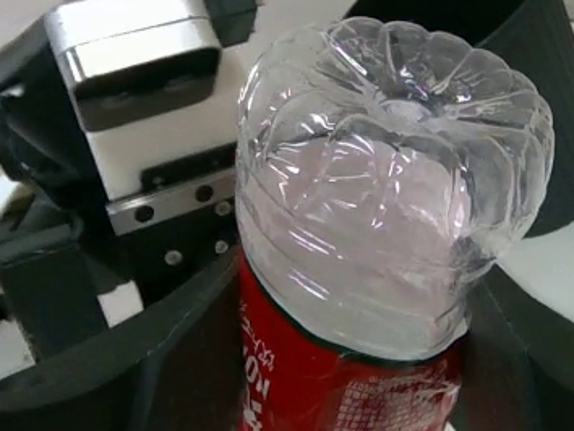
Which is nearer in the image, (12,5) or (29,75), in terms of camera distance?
(29,75)

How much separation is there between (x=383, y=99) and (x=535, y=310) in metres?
0.052

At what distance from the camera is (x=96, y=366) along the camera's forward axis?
8.5cm

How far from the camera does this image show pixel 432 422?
0.440 feet

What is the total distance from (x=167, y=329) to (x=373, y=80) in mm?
65

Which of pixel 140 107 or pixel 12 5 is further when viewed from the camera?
pixel 12 5

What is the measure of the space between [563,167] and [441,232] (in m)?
0.555

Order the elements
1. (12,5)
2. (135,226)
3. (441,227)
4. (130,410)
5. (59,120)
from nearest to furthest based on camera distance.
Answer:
(130,410) → (441,227) → (135,226) → (59,120) → (12,5)

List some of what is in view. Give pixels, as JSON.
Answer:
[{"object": "bin", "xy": [505, 23]}]

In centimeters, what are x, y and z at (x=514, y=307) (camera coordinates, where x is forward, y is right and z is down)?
(9.7, 3.5, 1.4)

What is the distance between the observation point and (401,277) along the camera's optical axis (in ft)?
0.375

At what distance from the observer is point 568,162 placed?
0.607 m

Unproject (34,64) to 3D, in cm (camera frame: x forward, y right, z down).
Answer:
(23.6, -8.8, -5.4)

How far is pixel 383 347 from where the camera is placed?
11.7 centimetres

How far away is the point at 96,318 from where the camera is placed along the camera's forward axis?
0.224 meters

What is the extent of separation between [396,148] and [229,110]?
0.362ft

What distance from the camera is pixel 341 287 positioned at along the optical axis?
11.5 centimetres

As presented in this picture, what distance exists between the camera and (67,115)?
248 millimetres
